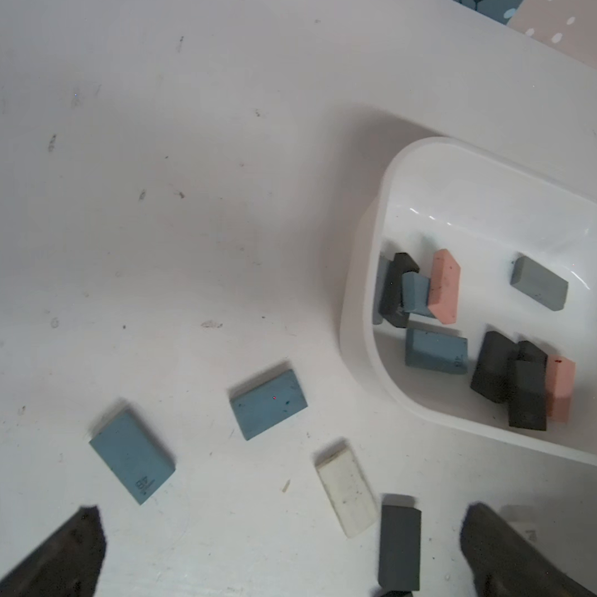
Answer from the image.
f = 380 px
The grey eraser located at (538, 282): left or right of the hand?
A. left
B. right

B

Do you know how far the fingertips are from the plain white eraser located at (345, 491)?
A. 6.1 inches
B. 3.0 inches

A

what's the forward distance to the grey eraser located at (538, 282) from the fingertips along the approach axis
A. 8.4 inches
B. 16.1 inches

A

